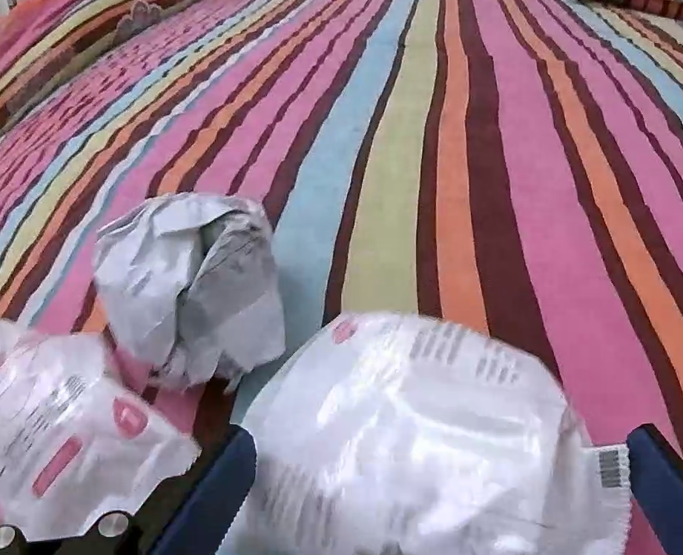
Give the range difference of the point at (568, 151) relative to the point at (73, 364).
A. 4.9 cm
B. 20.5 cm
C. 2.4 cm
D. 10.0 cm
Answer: D.
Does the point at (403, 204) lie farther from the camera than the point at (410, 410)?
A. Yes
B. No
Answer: A.
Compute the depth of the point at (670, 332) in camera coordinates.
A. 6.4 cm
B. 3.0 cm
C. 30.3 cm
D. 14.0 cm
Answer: D.
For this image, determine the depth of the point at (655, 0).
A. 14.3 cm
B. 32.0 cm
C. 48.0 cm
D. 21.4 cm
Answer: C.
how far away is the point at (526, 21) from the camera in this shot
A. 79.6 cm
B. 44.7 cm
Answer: B.
